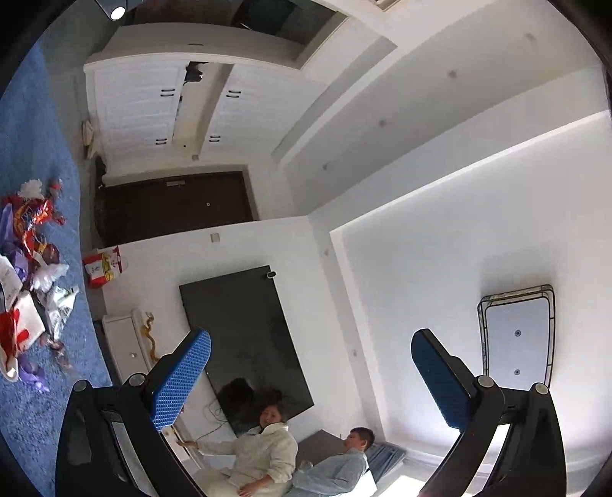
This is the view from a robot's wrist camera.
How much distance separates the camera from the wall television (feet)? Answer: Approx. 5.6 ft
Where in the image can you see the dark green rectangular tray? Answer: Not in the image
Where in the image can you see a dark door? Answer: (176, 206)
